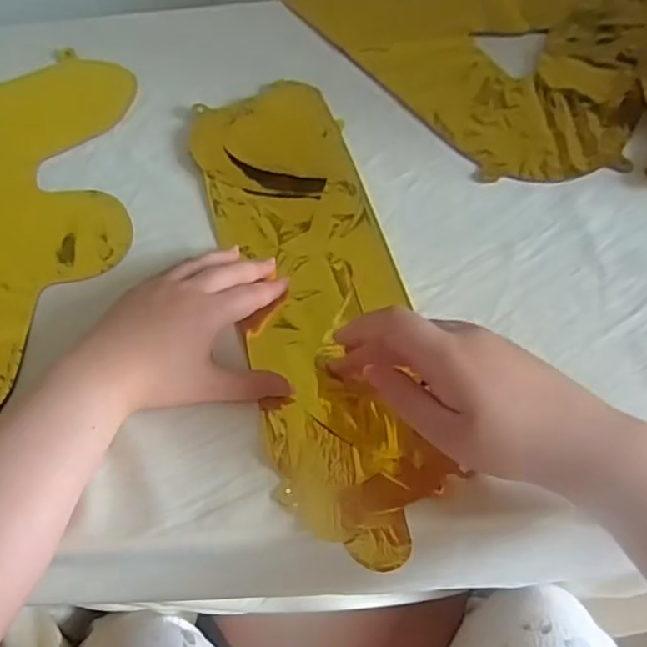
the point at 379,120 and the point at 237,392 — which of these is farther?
the point at 379,120

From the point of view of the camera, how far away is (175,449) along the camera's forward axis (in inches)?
15.35

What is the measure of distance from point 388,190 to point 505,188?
92 mm

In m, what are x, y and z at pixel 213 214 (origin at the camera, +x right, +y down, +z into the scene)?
(-0.094, -0.084, 0.520)

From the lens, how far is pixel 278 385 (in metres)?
0.415

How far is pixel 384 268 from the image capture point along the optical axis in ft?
1.617

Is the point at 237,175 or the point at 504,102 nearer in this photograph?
the point at 237,175

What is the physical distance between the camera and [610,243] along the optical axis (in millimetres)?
542

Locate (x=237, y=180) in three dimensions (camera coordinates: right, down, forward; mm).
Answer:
(-78, -113, 544)

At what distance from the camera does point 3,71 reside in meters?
0.622

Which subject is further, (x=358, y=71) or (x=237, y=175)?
(x=358, y=71)

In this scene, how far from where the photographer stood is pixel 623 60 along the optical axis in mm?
679

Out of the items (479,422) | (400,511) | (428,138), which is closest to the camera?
(479,422)

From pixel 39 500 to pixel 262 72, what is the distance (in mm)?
459

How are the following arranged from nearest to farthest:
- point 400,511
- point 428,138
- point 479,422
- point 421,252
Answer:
point 479,422
point 400,511
point 421,252
point 428,138

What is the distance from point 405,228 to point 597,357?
167mm

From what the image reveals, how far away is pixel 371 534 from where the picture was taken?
1.207 ft

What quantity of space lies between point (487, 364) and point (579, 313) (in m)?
0.180

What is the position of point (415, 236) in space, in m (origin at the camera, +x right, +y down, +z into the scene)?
(0.064, -0.060, 0.527)

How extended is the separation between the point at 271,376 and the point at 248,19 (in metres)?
0.415

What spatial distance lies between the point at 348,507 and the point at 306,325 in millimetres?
141

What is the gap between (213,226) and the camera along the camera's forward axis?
1.685 ft

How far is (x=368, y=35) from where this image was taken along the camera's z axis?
0.700 metres
